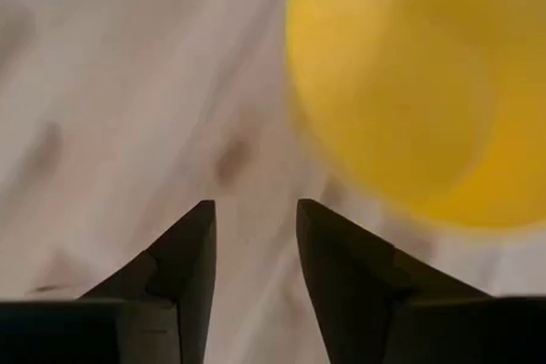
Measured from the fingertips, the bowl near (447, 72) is 110 mm away.
